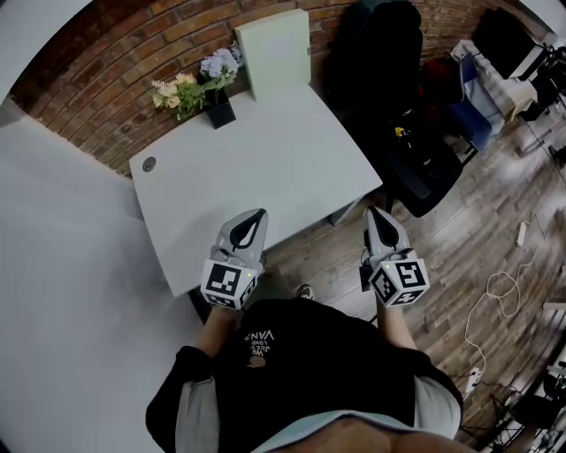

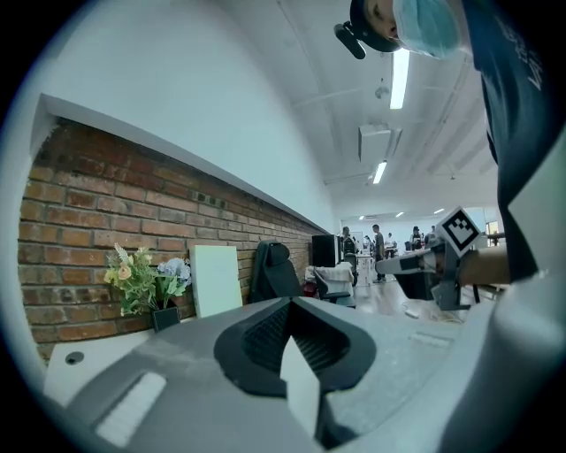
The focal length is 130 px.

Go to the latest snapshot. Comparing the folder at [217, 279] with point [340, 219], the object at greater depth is point [340, 219].
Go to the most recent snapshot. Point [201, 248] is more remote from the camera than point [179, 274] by 0.118 metres.
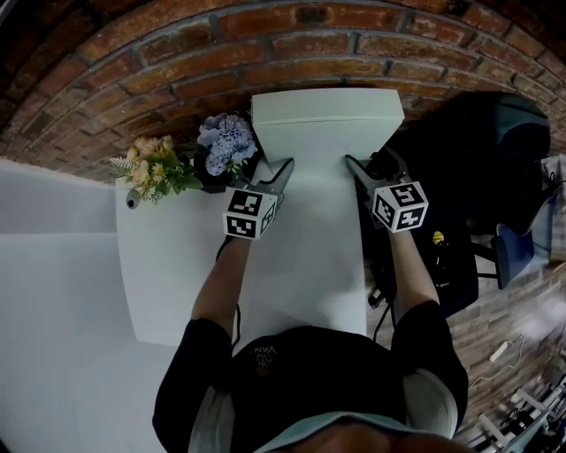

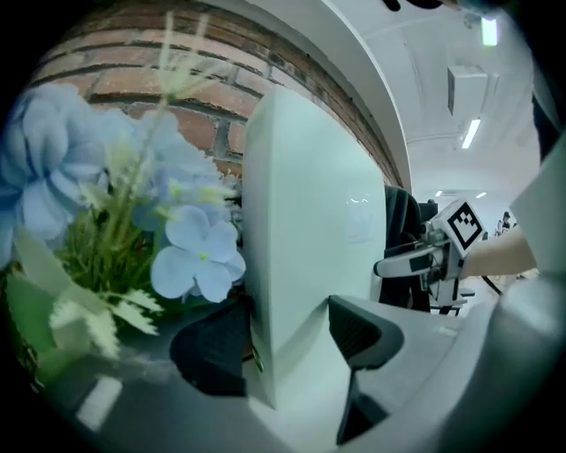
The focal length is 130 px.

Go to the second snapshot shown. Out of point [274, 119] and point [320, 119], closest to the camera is point [274, 119].
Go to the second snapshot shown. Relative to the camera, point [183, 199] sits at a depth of 0.504 metres.
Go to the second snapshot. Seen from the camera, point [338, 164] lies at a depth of 3.126 metres.
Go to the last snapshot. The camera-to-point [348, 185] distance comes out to 0.101 metres.
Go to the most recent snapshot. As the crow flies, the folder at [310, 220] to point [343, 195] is 0.042 metres.
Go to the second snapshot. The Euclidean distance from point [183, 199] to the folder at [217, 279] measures 0.392 metres.
